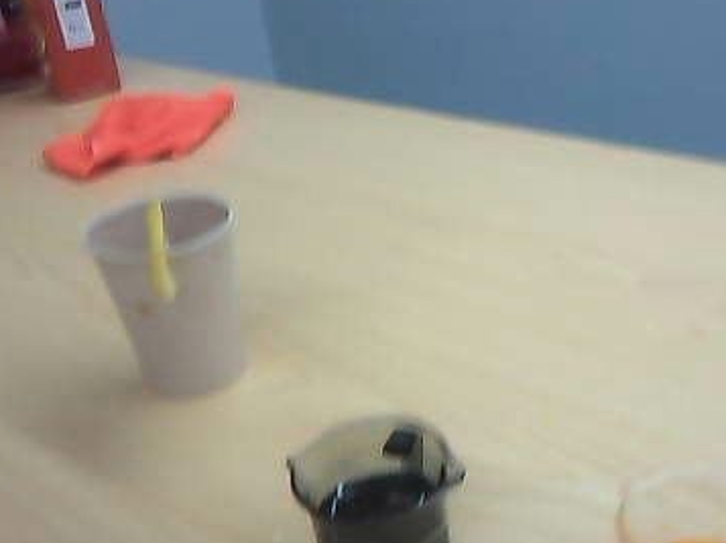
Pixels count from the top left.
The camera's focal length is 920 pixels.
Please tell me the depth of the cup located at 381,515 as seen from the camera. (in centimetres) Tell me briefly. Roughly 32.9cm from the viewpoint.
I want to know how far the surface at 391,167 is from the camera. (in centimetres) Tell me briefly. Estimated at 76.2cm.
Which of the two, the surface at 354,285 or the surface at 112,232, is further from the camera? Answer in a sentence. The surface at 354,285 sits farther back.
